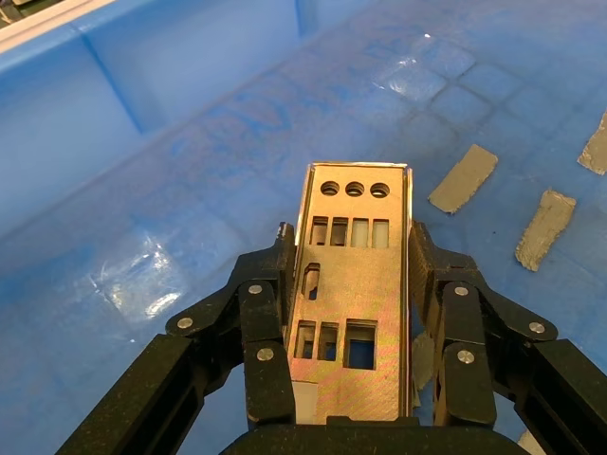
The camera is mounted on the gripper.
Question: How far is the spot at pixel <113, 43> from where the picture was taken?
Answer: Roughly 21.9 cm.

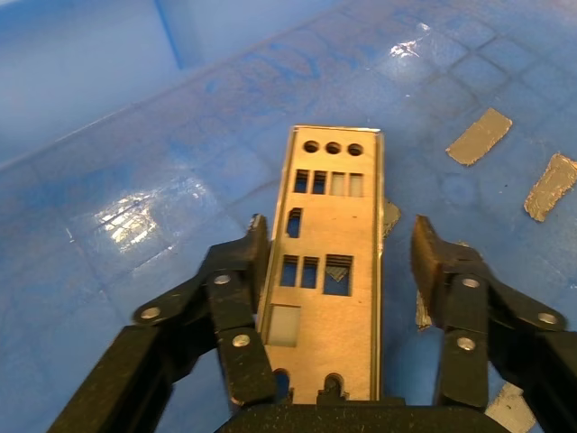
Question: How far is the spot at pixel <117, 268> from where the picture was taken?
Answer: Roughly 19.2 cm.

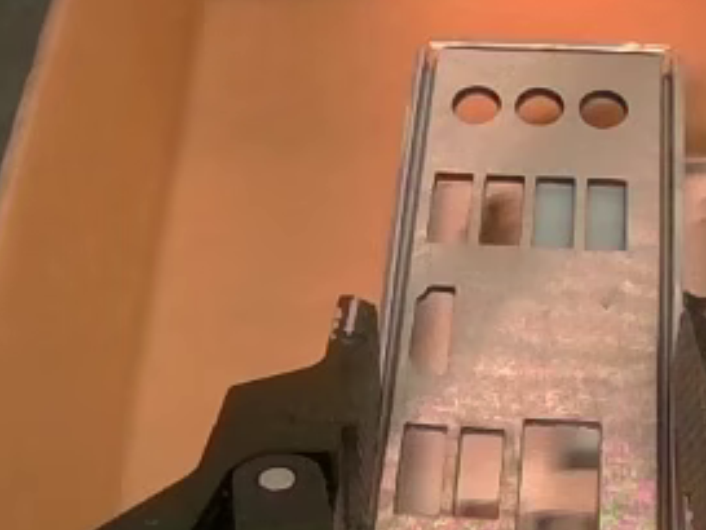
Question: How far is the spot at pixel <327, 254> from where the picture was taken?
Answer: Roughly 29.5 cm.

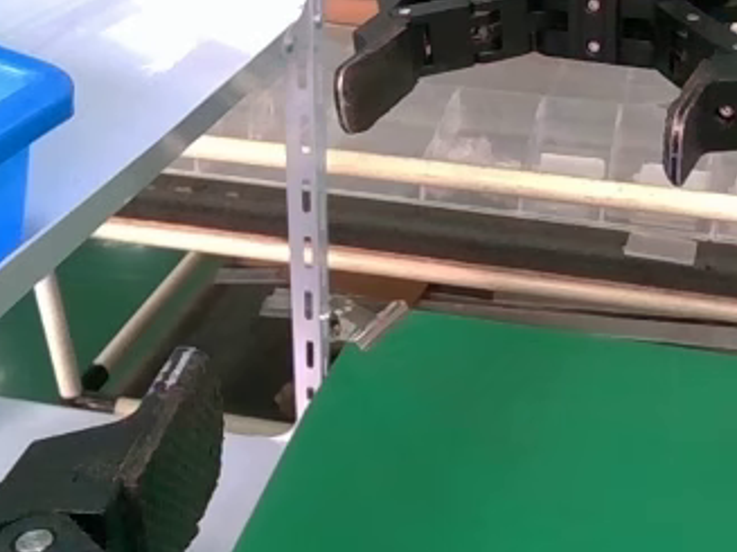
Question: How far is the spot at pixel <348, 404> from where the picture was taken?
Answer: Roughly 70.7 cm.

